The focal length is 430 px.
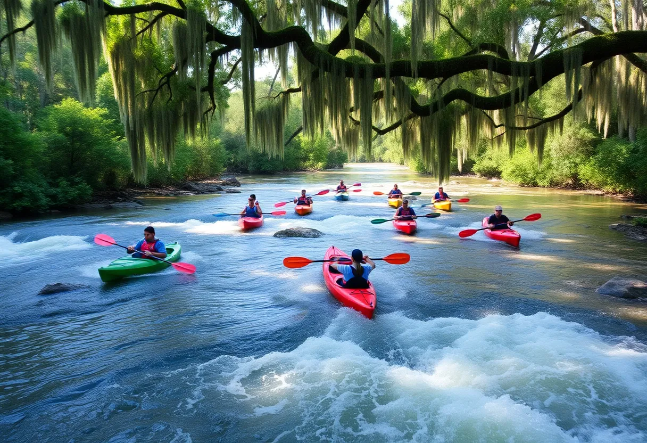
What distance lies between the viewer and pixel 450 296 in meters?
8.84

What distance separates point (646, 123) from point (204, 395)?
14.7 m

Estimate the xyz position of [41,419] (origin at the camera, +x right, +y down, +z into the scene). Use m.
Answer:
(-3.16, 2.23, 4.81)

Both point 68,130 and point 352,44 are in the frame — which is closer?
point 352,44

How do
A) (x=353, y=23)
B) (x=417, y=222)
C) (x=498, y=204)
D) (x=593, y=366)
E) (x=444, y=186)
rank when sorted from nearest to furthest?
1. (x=593, y=366)
2. (x=353, y=23)
3. (x=417, y=222)
4. (x=498, y=204)
5. (x=444, y=186)

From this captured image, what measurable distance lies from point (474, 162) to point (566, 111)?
3492 cm

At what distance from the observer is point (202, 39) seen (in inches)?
310

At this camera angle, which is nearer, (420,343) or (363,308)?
(420,343)

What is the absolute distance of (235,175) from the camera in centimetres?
5347

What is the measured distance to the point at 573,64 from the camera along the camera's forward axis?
742 centimetres

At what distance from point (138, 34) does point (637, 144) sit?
69.4 ft

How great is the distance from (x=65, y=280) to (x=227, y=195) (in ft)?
64.8

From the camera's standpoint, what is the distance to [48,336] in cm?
701

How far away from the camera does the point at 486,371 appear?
5770 mm

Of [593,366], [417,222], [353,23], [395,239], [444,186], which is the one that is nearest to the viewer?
[593,366]

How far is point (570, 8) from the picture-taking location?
43.2 ft

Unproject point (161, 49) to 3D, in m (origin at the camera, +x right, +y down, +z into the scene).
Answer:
(-3.86, -4.09, 10.22)

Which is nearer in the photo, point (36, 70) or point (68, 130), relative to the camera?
point (68, 130)

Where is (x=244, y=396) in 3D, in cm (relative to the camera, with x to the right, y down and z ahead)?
(-96, 214, 523)

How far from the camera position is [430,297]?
8844 millimetres

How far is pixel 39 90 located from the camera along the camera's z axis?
34.9 m

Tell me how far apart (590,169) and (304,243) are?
63.4 ft

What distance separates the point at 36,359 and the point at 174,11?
621 centimetres
